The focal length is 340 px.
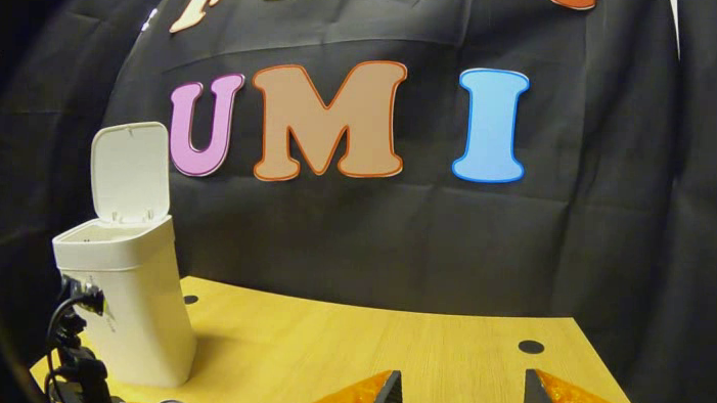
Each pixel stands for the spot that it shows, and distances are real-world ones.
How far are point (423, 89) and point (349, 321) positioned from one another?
58.6 cm

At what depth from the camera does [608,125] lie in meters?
0.59

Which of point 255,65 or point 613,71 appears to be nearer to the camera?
point 613,71

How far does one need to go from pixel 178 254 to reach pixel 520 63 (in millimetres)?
1020

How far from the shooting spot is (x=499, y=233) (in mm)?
676

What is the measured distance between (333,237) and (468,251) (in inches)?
12.13

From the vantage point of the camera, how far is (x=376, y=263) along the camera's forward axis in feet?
2.47

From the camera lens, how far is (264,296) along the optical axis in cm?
81.9

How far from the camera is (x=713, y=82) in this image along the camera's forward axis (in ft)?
1.35

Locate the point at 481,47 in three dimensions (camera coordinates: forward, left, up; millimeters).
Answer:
(653, -240, 404)

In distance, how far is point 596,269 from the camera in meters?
0.62

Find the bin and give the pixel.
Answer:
(123, 294)

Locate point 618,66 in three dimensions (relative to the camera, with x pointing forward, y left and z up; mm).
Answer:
(558, -554, 398)

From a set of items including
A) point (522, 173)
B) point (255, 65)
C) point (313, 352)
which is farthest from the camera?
point (255, 65)

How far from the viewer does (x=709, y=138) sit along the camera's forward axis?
1.452ft

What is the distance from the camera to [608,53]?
55.9 cm

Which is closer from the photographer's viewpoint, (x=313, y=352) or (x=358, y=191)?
(x=313, y=352)

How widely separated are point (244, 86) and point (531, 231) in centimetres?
80.9
